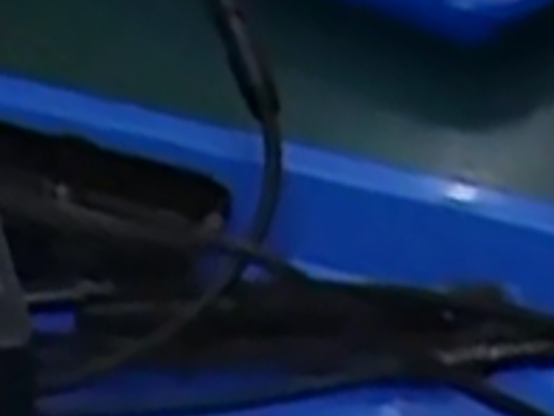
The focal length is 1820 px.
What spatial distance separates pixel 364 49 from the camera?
2.328 feet

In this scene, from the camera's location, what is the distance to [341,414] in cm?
52.4

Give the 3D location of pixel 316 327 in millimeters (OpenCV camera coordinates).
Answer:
(11, 34, 516)

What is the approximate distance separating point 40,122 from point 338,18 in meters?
0.183

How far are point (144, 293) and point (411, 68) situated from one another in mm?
217

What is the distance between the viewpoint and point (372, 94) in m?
0.699

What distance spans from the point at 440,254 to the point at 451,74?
16.0cm

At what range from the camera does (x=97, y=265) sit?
50.8cm

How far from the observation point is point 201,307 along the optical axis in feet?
1.710

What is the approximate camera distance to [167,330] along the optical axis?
519 mm

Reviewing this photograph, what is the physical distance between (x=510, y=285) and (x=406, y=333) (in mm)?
62

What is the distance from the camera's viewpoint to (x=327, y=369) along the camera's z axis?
51.6cm

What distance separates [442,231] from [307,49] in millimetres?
170

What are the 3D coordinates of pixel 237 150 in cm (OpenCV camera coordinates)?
(-1.2, -1.8, 56.2)

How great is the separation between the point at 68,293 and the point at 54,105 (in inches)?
3.40

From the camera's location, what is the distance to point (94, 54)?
28.45 inches

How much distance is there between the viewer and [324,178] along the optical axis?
0.564 meters

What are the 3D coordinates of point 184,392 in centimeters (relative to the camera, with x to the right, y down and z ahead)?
(-2.5, 5.0, 50.0)
